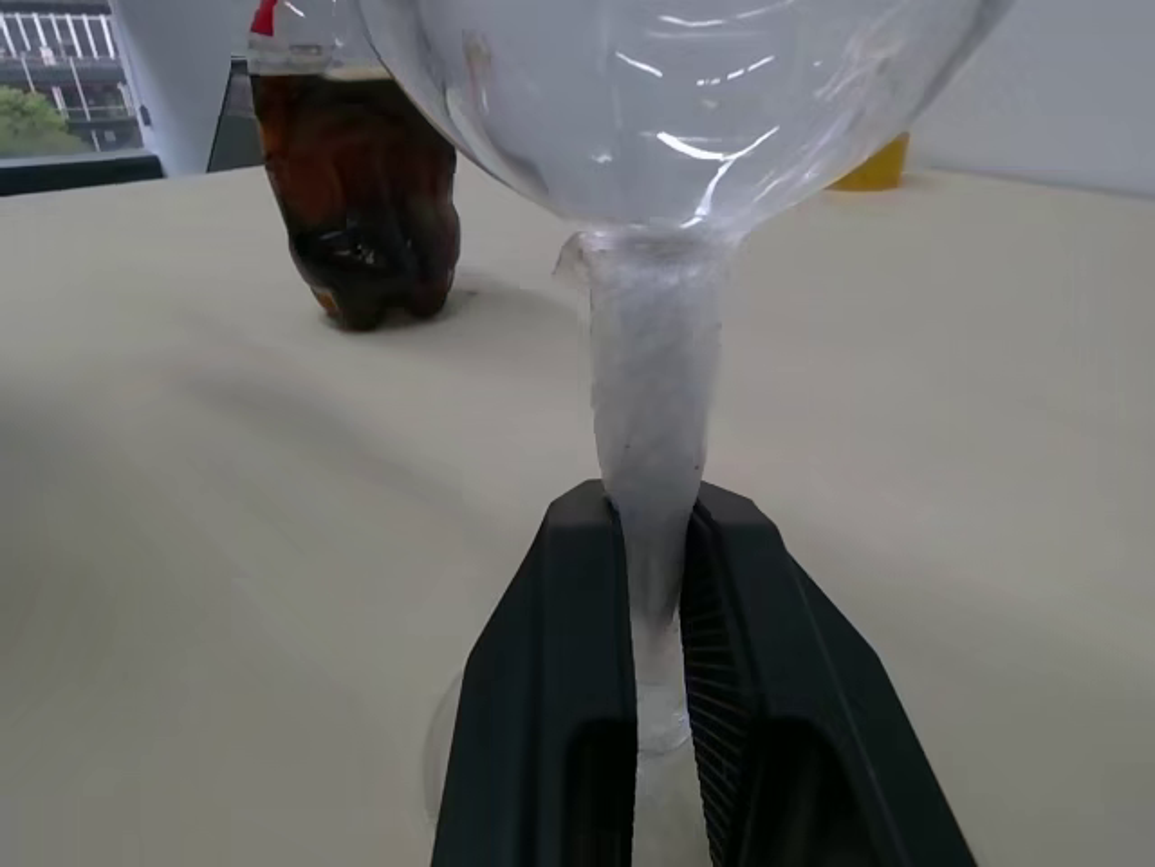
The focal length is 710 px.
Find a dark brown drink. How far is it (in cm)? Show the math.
Pixel: (361, 199)
Edge pixels: (280, 211), (451, 181)
Size in the image = sqrt((451 - 280)^2 + (211 - 181)^2) = 174 px
Physical size: about 6.7 cm
Distance = focal length * physical size / size in the image = 710 * 6.7 / 174 = 27.3 cm
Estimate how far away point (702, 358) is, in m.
0.08
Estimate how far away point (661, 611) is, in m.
0.09
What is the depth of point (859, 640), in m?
0.07
